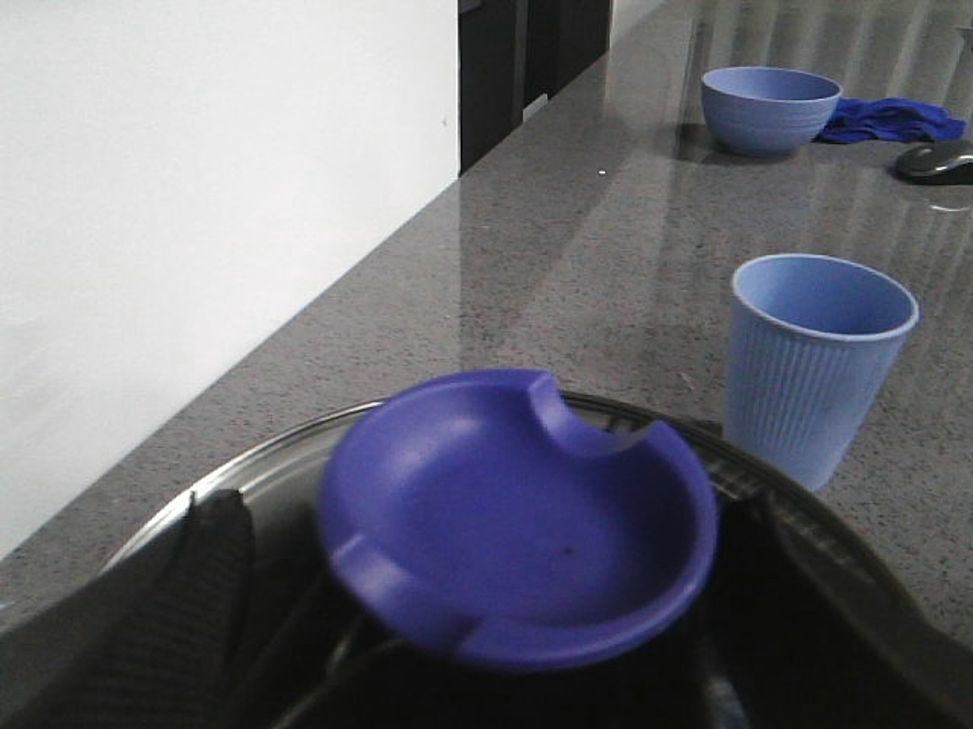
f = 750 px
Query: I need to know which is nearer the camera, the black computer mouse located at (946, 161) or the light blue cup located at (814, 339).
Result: The light blue cup
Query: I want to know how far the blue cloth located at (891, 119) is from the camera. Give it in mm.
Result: 880 millimetres
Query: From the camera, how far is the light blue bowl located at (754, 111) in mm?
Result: 768 millimetres
